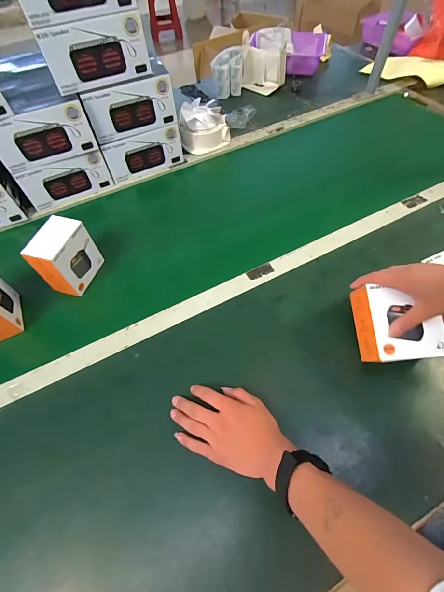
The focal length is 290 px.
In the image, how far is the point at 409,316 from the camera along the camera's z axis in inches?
15.44

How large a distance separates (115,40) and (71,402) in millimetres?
658

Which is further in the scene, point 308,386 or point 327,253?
point 327,253

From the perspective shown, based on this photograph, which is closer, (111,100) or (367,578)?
(367,578)

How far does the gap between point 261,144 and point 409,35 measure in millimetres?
724

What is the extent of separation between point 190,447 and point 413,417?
1.043ft

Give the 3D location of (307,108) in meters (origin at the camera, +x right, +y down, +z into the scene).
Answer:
(0.262, -0.573, 0.891)

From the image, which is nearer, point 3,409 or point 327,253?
point 3,409

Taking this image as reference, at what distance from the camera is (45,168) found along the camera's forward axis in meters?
0.64

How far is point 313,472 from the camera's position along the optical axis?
0.989 ft

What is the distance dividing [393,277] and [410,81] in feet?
2.94

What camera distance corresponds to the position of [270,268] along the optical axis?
0.57 meters

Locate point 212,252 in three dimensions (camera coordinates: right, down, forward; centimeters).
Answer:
(-2.1, -9.5, 64.0)

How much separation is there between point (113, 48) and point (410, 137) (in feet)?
2.57

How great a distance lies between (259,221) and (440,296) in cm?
53.0

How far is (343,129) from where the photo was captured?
84.9 cm

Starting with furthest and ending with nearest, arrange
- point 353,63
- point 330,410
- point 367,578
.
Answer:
point 353,63, point 330,410, point 367,578

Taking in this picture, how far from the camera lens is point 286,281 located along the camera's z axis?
1.825 ft

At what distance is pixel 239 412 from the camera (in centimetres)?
40.1

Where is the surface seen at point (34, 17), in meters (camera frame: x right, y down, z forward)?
(-0.314, -0.466, 0.488)

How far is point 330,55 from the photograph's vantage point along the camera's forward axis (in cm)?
106.3

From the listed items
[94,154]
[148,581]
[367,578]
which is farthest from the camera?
[94,154]

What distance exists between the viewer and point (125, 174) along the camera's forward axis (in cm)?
73.2
